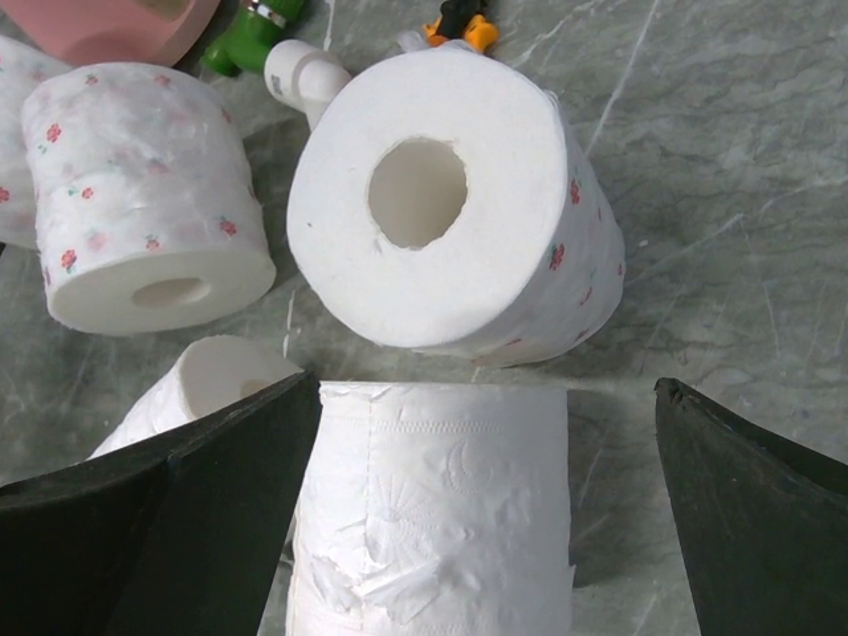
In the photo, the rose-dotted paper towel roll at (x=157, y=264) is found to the left of the gripper.
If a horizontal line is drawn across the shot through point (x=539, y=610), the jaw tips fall above it.
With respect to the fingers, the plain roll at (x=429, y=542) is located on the left.
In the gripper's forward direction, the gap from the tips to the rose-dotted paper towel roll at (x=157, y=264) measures 12.0 centimeters.
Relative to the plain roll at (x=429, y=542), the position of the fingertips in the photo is higher.
